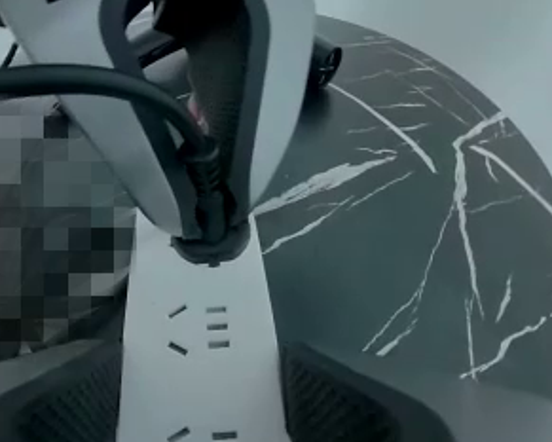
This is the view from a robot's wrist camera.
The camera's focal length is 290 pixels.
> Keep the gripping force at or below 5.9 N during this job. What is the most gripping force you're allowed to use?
I may use at most 5.9 N of gripping force.
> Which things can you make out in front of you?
Power strip, black plug and cables, gripper, table
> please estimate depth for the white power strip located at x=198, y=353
Approximately 88 millimeters
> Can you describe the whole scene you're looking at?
A white power strip runs up from the bottom of my view, with a black plug and its cord at the far end, close to my grey and black gripper. Behind it is a dark round table with white veining. Part of the left side is hidden by pixelation.
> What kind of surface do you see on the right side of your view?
A dark, rounded tabletop with white marble-like veins
